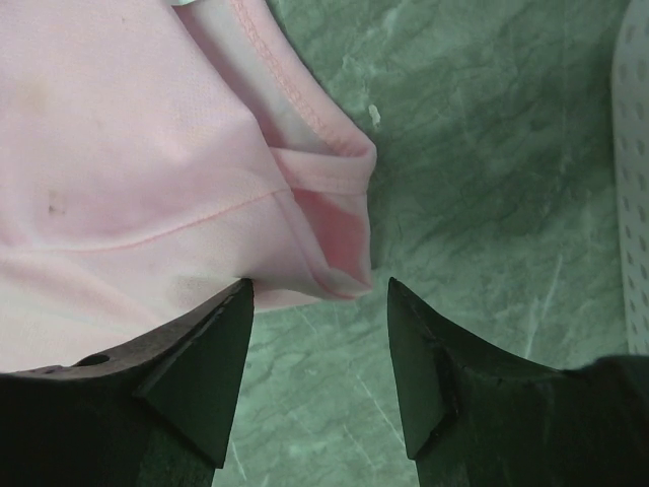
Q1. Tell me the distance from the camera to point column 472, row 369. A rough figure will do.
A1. 7 centimetres.

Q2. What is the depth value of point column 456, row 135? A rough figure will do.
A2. 15 centimetres.

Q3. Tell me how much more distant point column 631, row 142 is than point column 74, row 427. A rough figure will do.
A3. 7 centimetres.

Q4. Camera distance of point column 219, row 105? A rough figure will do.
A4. 14 centimetres.

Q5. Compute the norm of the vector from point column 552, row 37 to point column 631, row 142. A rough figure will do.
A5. 5 centimetres.

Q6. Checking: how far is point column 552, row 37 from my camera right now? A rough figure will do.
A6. 14 centimetres.

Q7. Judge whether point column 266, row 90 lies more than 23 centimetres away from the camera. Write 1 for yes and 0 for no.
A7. 0

